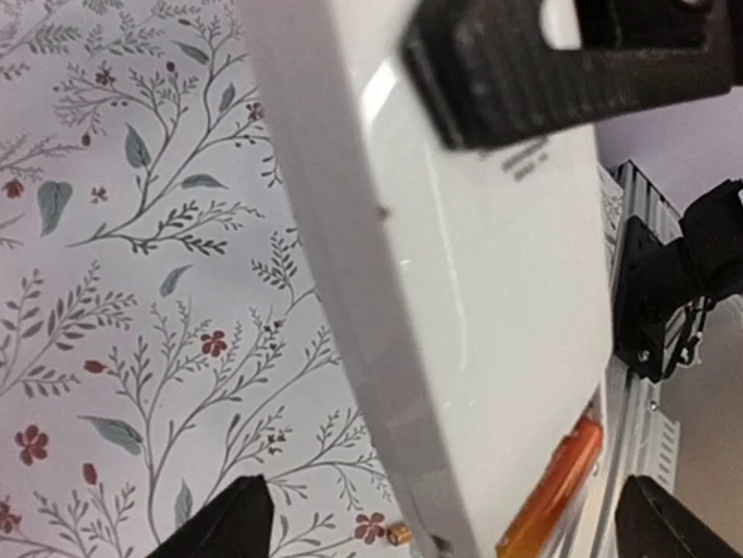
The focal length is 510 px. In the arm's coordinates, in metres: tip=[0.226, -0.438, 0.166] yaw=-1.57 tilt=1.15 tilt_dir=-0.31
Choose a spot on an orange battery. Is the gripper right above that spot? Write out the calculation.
Orange battery: pixel (522, 546)
Where the gripper would land: (444, 510)
Error right in the image ≈ 0.007 m
Error up in the image ≈ -0.008 m
Image right, in the arm's axes = (cos(yaw), sin(yaw)) = (cos(-1.57), sin(-1.57)) = (0.001, -1.000)
Image up, in the arm's axes = (-sin(yaw), cos(yaw)) = (1.000, 0.001)
Move = error right * image right + error up * image up = 0.007 * (0.001, -1.000) + (-0.008) * (1.000, 0.001) = (-0.008, -0.007) m
New position = tip + move = (0.226, -0.438) + (-0.008, -0.007) = (0.218, -0.445) m
Length of the move = sqrt((-0.008)^2 + (-0.007)^2) = 0.011 m
Lined up (within 0.02 m)? 0.011 < 0.02, so yes
